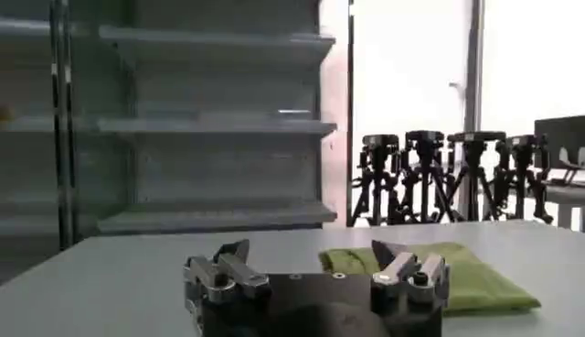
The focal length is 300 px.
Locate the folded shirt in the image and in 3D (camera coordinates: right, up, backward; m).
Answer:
(476, 274), at (0.259, -0.144, -0.423)

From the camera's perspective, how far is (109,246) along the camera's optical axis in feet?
2.062

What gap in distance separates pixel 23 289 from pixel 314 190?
49.41 inches

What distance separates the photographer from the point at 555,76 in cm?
204.6

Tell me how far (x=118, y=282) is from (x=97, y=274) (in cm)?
6.1

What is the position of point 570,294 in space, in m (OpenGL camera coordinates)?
(0.391, -0.172, -0.424)

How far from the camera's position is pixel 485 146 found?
4.954 feet

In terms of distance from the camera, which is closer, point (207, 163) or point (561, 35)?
point (207, 163)

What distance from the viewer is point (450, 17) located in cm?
190.2

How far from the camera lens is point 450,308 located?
36.5 centimetres

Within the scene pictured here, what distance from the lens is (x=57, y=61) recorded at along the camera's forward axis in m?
0.947

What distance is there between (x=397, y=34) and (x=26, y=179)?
2.107 meters

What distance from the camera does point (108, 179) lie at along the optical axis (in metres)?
1.224

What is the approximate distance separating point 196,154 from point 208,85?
1.137 feet

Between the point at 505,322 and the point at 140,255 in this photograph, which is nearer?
the point at 505,322

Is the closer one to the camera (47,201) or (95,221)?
(95,221)

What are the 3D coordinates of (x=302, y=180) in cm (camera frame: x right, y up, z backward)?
(4.5, -4.4, -156.6)

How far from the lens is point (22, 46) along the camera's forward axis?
1.132m
